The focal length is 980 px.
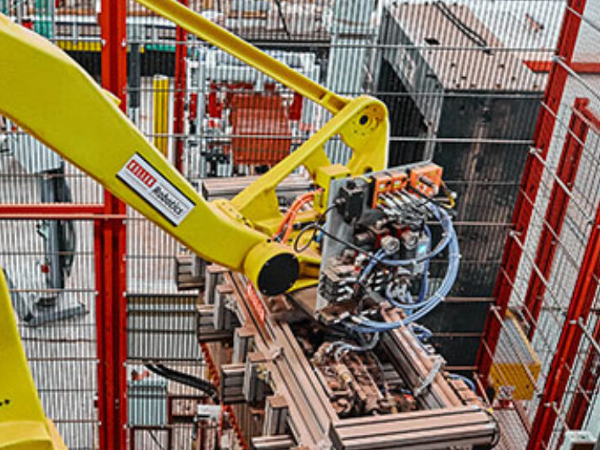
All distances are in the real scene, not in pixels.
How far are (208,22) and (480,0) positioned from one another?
1537 millimetres

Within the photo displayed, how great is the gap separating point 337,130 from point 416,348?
985 mm

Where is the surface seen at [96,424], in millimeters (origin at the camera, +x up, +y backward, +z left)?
(-1111, -5303, 1133)

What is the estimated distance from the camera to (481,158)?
561cm

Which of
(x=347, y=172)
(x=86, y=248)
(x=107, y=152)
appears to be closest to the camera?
(x=107, y=152)

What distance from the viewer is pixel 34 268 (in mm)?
7337

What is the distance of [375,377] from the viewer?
415 cm

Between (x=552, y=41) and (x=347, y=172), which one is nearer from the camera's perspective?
(x=347, y=172)

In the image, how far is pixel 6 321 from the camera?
10.4ft

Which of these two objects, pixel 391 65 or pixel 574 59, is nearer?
pixel 574 59

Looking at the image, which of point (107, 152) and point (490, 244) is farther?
point (490, 244)

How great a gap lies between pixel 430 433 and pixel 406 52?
2.99 metres

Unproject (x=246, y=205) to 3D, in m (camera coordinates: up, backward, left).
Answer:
(0.08, -4.21, 0.23)

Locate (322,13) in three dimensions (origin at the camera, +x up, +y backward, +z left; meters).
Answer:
(1.08, -5.19, -0.10)

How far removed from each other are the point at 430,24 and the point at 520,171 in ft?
3.52

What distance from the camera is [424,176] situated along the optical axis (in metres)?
4.00

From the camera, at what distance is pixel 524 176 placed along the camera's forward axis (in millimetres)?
5497

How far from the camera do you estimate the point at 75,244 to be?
5.46 meters

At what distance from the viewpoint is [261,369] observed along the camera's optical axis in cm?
416

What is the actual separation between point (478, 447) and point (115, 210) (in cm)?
192

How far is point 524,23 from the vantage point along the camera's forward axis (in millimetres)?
5275

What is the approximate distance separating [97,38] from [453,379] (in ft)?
10.0

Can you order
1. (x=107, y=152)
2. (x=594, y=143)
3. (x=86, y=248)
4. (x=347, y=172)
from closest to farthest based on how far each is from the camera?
1. (x=107, y=152)
2. (x=347, y=172)
3. (x=594, y=143)
4. (x=86, y=248)
